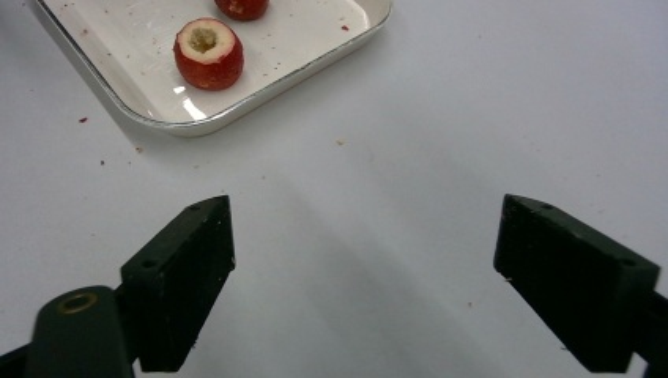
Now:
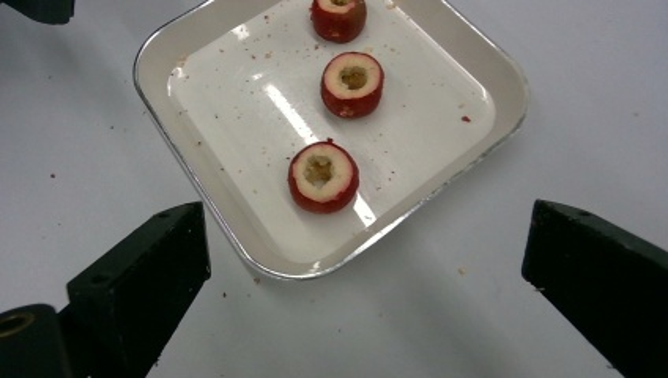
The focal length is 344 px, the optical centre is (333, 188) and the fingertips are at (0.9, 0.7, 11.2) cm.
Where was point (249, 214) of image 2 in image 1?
[135, 92]
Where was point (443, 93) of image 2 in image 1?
[326, 9]
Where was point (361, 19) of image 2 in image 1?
out of view
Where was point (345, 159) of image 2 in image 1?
[229, 32]
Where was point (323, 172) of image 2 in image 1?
[207, 43]
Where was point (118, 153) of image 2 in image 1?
out of view
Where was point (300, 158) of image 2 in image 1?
[185, 29]
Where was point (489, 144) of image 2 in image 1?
[359, 34]
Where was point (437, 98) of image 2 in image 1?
[321, 12]
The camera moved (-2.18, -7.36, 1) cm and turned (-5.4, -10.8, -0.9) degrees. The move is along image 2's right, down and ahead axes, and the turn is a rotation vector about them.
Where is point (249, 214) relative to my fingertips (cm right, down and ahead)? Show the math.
In image 1: (135, 92)
Lens distortion: small
With the camera's turn undone = (135, 92) rotated by (5.4, 10.8, 0.9) degrees = (211, 63)
Disparity in y = 63 − 214 = -151 px
Pixels from centre = 63 − 188 = -125 px
Depth = (focal length × move down − pixels from centre × move ahead) ÷ disparity = (344 × (-7.36) − (-125) × 1) ÷ (-151) = (-2531.84 − (-125)) ÷ (-151) = -2406.84 ÷ (-151) = 15.9 cm
Right of the camera = (x − centre x) × depth ÷ focal length = (249 − 333) × 15.9 ÷ 344 = -3.9 cm
Down from the camera = (y − centre y) × depth ÷ focal length = (214 − 188) × 15.9 ÷ 344 = 1.2 cm
Offset = (right, down, depth) − fingertips = (-3.9, 1.2, 15.9) − (0.9, 0.7, 11.2) = (-4.8, 0.5, 4.7) cm
Between the fingers? no
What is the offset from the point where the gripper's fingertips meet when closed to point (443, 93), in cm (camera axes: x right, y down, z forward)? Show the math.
In image 1: (326, 9)
Lens distortion: small
With the camera's turn undone = (326, 9) rotated by (5.4, 10.8, 0.9) degrees = (396, -37)
Disparity in y = -37 − 93 = -130 px
Pixels from centre = -37 − 188 = -225 px
Depth = (focal length × move down − pixels from centre × move ahead) ÷ disparity = (344 × (-7.36) − (-225) × 1) ÷ (-130) = (-2531.84 − (-225)) ÷ (-130) = -2306.84 ÷ (-130) = 17.7 cm
Right of the camera = (x − centre x) × depth ÷ focal length = (443 − 333) × 17.7 ÷ 344 = 5.7 cm
Down from the camera = (y − centre y) × depth ÷ focal length = (93 − 188) × 17.7 ÷ 344 = -4.9 cm
Offset = (right, down, depth) − fingertips = (5.7, -4.9, 17.7) − (0.9, 0.7, 11.2) = (4.8, -5.6, 6.5) cm
Between the fingers? no
